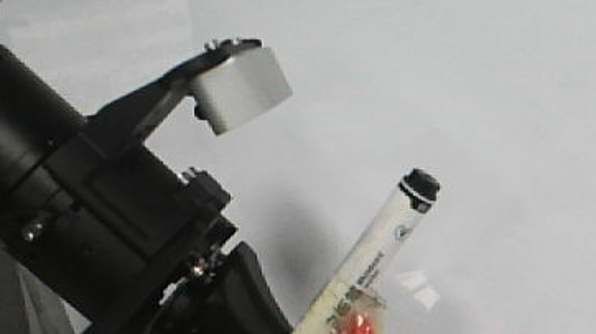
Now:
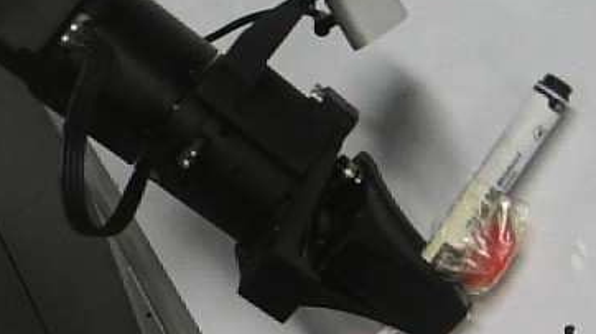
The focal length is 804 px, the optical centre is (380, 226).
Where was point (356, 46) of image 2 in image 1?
moved
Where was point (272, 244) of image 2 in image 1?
moved
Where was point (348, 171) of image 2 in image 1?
moved
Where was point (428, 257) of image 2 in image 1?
moved
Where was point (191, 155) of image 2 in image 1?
moved
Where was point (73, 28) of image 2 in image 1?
moved
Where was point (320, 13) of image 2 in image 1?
moved
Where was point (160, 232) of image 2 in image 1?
hidden
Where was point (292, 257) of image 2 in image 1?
moved
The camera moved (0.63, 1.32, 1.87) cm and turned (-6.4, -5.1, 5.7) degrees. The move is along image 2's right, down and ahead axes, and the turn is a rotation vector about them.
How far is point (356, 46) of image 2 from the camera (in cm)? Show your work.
Match in image 1: it moved, so can't triangulate
Estimated depth ≈ 30.4 cm
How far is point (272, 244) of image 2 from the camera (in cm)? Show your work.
Match in image 1: it moved, so can't triangulate
Estimated depth ≈ 28.8 cm
